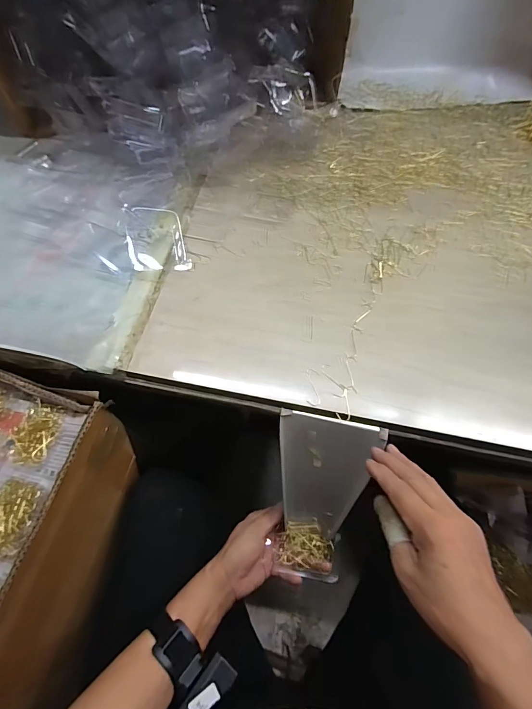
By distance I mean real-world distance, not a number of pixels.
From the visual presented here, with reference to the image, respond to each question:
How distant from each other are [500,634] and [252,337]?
33.4 cm

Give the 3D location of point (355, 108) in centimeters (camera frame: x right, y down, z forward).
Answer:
(15.8, -43.5, 63.6)

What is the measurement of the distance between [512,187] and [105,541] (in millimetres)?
790

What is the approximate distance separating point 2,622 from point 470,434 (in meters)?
0.482

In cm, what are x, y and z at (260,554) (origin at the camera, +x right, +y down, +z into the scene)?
(-0.6, 24.2, 43.4)

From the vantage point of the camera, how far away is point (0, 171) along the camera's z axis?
55.1 centimetres

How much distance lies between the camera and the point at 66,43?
54.5 centimetres

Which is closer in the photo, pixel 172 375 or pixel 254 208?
pixel 172 375

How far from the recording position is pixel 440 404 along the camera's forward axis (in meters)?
0.399

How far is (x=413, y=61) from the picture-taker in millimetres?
668

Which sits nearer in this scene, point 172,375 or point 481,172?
point 172,375

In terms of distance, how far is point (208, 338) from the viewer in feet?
1.424

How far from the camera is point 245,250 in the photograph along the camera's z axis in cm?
49.6

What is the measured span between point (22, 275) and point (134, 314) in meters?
0.163

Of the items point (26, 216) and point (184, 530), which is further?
point (184, 530)

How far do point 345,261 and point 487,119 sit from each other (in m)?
0.446

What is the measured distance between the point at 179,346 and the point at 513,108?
751 mm

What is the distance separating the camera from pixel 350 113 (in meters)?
0.630

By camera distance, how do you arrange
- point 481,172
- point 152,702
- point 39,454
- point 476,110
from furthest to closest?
point 476,110 → point 481,172 → point 39,454 → point 152,702

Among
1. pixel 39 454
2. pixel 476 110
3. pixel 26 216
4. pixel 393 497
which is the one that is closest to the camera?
pixel 393 497

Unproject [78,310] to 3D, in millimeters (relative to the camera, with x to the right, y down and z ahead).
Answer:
(-233, -55, 447)

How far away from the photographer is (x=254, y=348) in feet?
1.417

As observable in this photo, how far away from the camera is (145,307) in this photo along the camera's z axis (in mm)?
450
